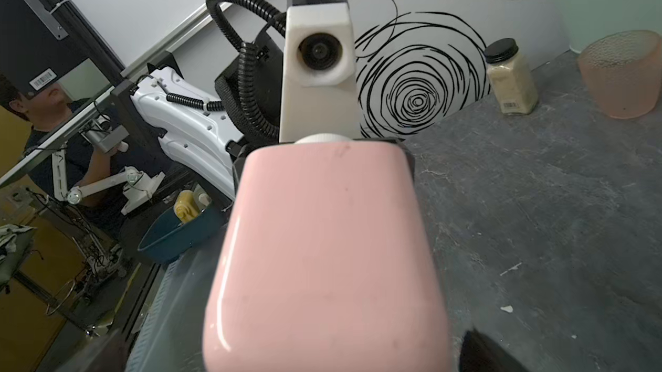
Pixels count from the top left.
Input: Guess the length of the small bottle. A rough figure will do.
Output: 112 mm
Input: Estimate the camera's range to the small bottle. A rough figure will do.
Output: 509 mm
